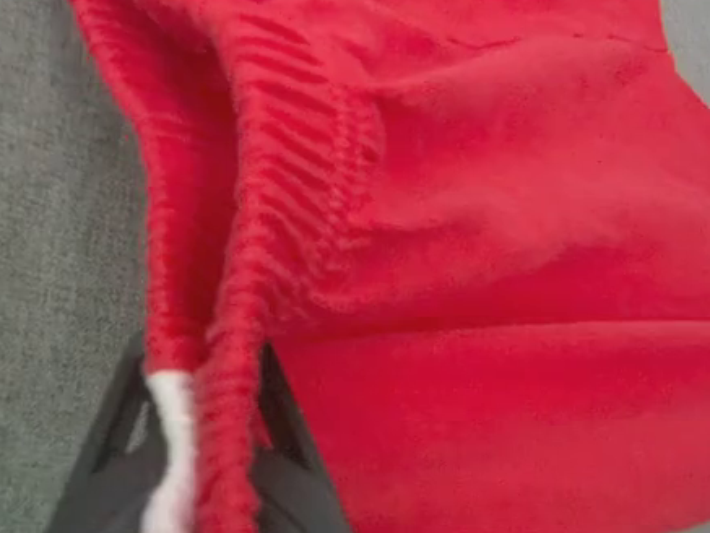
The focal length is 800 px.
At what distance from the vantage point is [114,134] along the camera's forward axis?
141 millimetres

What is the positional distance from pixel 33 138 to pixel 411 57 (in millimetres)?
75

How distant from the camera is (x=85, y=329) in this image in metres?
0.137

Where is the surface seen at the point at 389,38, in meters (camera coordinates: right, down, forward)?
(0.006, -0.044, 0.157)

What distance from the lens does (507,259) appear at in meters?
0.157

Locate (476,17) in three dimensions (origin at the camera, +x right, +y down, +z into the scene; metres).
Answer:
(0.028, -0.058, 0.192)

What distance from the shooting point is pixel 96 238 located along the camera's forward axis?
138 millimetres

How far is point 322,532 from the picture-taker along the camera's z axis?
0.228 feet

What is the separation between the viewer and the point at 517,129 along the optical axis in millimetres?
178

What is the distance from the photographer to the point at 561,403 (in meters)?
0.166

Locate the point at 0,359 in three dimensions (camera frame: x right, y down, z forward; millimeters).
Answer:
(-58, 16, 126)

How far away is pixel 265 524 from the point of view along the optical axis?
0.232ft

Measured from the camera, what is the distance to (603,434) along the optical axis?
17.4 centimetres
